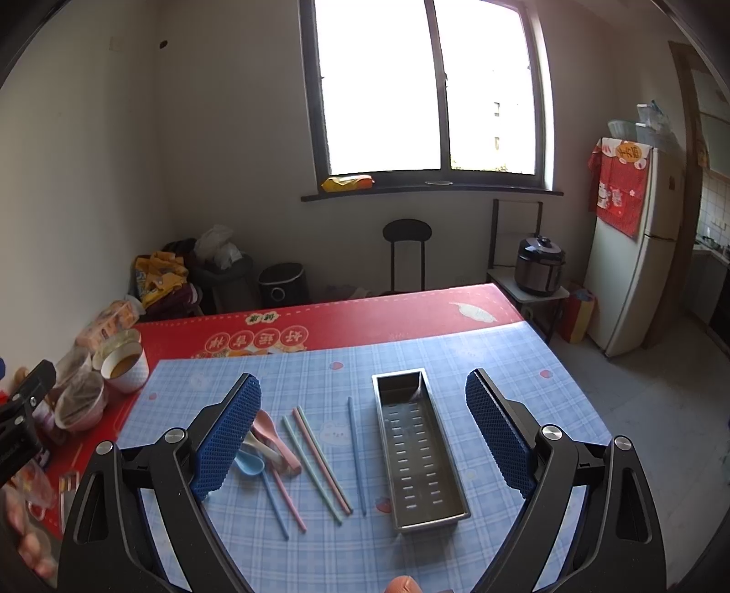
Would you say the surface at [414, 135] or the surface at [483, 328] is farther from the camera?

The surface at [414, 135]

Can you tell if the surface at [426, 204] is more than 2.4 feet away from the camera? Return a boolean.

True

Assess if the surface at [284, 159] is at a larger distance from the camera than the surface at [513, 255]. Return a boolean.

False

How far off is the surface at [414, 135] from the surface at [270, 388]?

4.7 feet

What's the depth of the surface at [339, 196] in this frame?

4.3 feet

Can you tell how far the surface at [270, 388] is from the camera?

1.7 feet

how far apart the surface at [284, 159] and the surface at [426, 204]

2.5 feet

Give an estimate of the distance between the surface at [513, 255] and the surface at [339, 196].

3.6 feet

